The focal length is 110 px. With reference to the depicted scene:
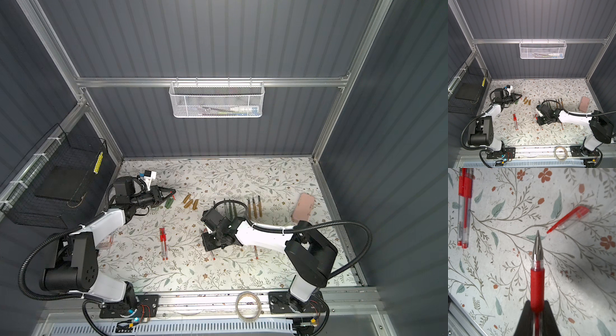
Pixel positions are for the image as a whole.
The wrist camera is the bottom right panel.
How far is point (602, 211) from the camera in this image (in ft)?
0.351

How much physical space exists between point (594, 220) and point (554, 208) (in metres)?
0.048

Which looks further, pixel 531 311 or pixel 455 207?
pixel 455 207

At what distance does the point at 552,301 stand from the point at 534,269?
89 millimetres

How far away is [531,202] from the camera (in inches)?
5.56

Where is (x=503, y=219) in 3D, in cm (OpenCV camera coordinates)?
(-4.4, -4.7, 16.5)

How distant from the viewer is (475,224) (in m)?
0.192

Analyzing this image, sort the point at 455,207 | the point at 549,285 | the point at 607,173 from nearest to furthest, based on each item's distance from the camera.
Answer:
the point at 607,173, the point at 549,285, the point at 455,207

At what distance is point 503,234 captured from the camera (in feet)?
0.550

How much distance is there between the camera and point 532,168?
0.442 ft

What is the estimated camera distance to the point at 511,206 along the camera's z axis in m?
0.155

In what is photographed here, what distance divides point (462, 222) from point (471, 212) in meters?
0.023

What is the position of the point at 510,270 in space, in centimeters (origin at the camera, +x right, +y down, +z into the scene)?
(-3.3, 2.7, 17.1)

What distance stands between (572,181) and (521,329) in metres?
0.139

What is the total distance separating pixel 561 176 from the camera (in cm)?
12.1

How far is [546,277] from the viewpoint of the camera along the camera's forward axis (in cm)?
14.5

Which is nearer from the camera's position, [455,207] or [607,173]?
[607,173]
